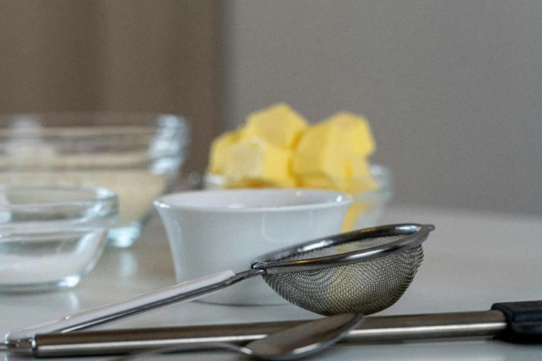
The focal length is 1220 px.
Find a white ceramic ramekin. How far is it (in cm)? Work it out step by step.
Pixel: (243, 232)
Edges: (170, 244), (346, 210)
Size in pixels = √((346 - 170)² + (244 - 210)²) = 179 px
Real size ≈ 7.8 cm
Depth = focal length · real size / size in pixels = 1220 · 7.8 / 179 = 53.2 cm
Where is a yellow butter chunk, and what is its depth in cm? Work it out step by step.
Pixel: (258, 164)
Edges: (226, 159), (289, 170)
Size in pixels = √((289 - 226)² + (170 - 159)²) = 64 px
Real size ≈ 3.4 cm
Depth = focal length · real size / size in pixels = 1220 · 3.4 / 64 = 64.8 cm
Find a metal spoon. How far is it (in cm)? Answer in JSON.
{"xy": [254, 350], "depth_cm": 44.5}
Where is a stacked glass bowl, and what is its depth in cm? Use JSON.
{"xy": [44, 168], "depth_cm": 67.3}
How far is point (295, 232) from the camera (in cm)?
53.0
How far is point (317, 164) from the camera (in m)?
0.643
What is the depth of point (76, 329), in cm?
46.8
